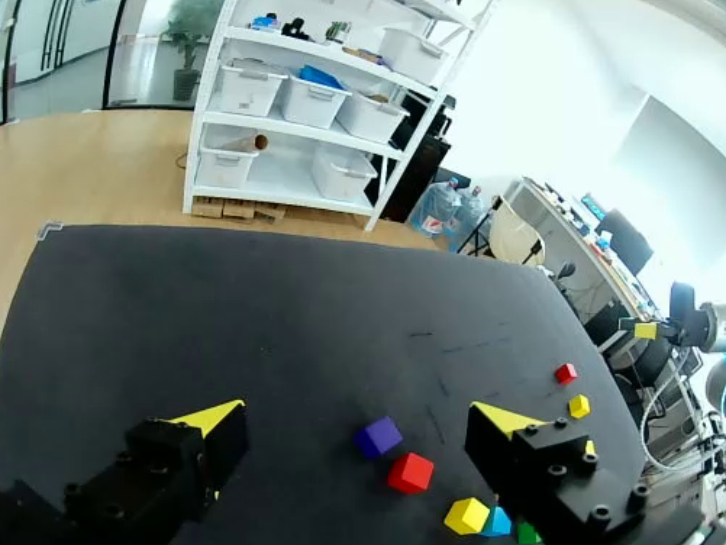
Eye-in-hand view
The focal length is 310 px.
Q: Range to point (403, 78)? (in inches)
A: 48.8
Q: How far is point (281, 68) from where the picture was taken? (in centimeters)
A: 121.2
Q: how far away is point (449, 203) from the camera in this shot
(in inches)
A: 80.7
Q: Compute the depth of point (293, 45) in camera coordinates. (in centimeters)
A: 103.0
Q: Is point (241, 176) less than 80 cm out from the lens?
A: No
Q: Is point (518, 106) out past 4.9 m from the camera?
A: No
